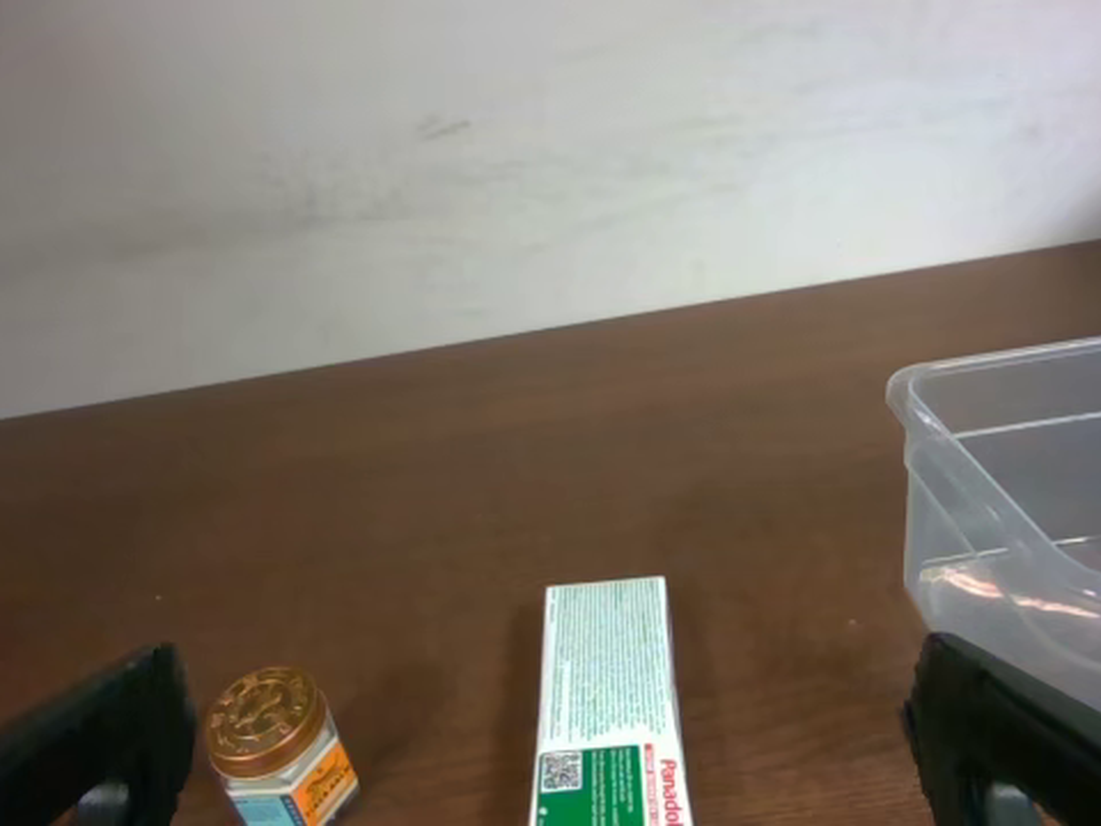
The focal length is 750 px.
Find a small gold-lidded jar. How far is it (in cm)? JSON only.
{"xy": [276, 753], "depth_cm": 23.8}
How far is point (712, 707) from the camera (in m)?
0.287
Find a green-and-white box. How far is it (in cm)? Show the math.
Location: (608, 760)
Opposite edges: (542, 700), (675, 700)
Apparent span = 675 − 542 = 133 px
Actual span ≈ 4.7 cm
Distance = focal length × actual span ÷ apparent span = 750 × 4.7 ÷ 133 = 26.5 cm
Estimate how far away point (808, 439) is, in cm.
43.6
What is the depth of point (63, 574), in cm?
42.5
